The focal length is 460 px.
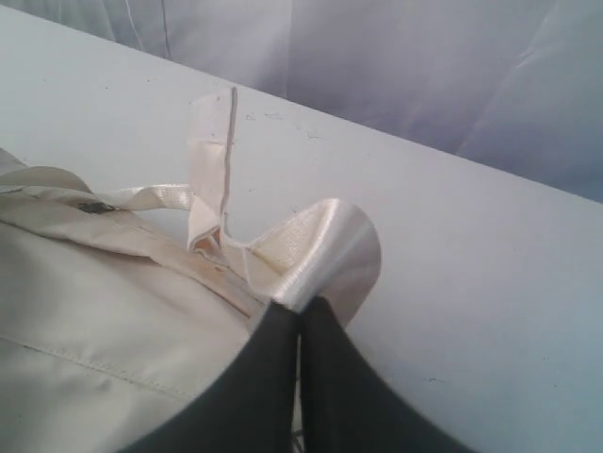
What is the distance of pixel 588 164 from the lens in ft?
1.788

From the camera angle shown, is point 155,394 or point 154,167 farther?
point 154,167

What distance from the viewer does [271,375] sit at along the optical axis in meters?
0.080

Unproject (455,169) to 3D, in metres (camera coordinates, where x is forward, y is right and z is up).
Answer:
(0.505, 0.168, 0.041)

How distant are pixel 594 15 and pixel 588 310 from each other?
0.270m

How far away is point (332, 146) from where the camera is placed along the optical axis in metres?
0.500

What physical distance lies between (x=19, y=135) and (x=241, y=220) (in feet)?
0.771

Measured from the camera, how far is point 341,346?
9.0 centimetres

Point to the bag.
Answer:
(104,321)

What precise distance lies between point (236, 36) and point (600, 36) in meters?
0.366

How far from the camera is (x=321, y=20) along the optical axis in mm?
488

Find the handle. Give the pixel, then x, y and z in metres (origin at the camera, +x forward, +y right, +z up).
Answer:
(325, 249), at (0.121, 0.007, -0.011)

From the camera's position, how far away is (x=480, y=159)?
580 mm

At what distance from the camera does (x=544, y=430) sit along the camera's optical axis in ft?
1.282

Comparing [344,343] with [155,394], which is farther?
[155,394]

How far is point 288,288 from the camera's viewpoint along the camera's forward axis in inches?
4.47

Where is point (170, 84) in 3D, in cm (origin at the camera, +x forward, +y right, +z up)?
(51.3, -14.3, 13.5)

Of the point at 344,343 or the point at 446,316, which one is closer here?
the point at 344,343

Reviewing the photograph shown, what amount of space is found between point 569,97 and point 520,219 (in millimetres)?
133

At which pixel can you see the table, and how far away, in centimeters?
[471, 264], 45.4 centimeters
